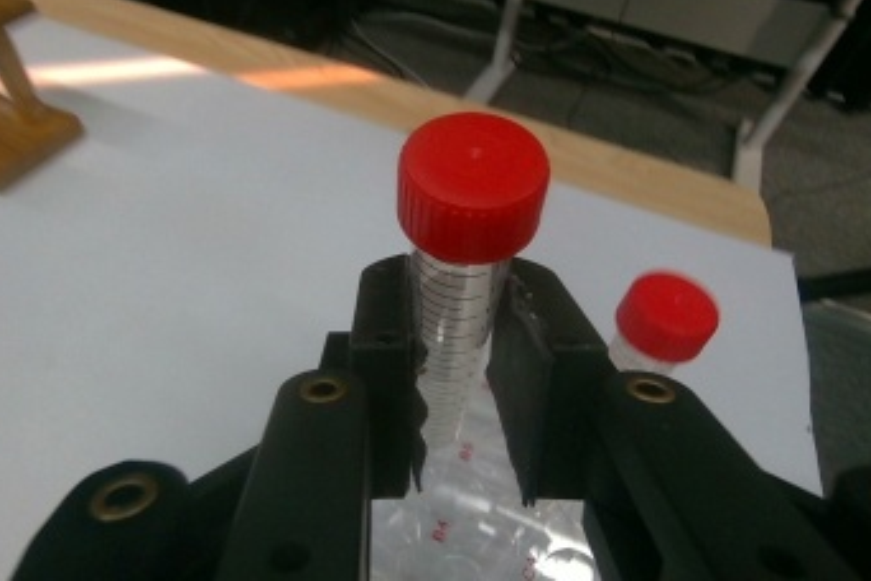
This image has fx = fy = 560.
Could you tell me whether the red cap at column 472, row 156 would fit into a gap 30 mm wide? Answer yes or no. Yes
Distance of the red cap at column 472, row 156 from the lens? About 6.4 cm
